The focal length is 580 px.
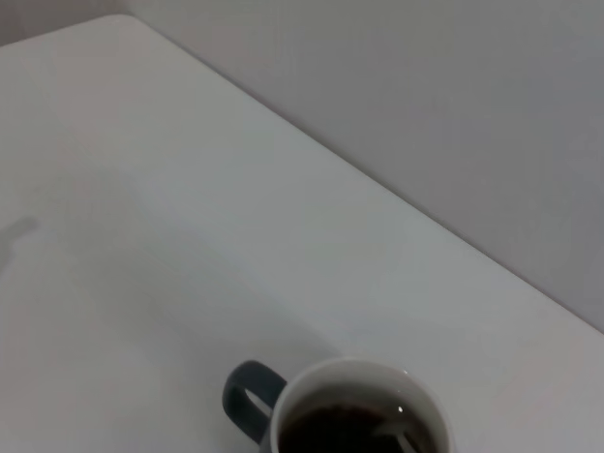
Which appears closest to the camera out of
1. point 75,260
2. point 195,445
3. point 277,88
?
point 195,445

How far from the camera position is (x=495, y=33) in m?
0.331

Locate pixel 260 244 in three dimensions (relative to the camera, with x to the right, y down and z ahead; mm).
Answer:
(-31, 13, 438)

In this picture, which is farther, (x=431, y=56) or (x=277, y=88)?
(x=277, y=88)

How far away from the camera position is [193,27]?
23.05 inches

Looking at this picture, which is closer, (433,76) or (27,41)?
(433,76)

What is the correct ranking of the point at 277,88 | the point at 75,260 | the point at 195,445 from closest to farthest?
the point at 195,445, the point at 75,260, the point at 277,88

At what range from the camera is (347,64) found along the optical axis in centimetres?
43.7

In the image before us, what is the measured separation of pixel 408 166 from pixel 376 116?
46 mm

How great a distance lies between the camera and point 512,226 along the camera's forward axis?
404mm

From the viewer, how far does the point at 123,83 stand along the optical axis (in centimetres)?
57.4

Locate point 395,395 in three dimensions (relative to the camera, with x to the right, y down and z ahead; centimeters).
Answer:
(4.4, 8.0, 27.8)

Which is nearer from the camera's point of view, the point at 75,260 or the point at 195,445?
the point at 195,445

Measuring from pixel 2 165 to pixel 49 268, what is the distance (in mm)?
125

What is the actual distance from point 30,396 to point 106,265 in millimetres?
102

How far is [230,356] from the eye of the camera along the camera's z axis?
36.9cm

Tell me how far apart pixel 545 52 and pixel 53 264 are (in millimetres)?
339

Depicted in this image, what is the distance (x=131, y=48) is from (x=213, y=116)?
14.6 cm

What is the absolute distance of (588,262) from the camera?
1.235 ft

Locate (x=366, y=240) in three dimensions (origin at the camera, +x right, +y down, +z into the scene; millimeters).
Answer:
(49, 11, 448)

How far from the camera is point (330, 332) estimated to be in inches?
15.24

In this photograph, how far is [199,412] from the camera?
343 mm

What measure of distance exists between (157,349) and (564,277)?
0.273 m
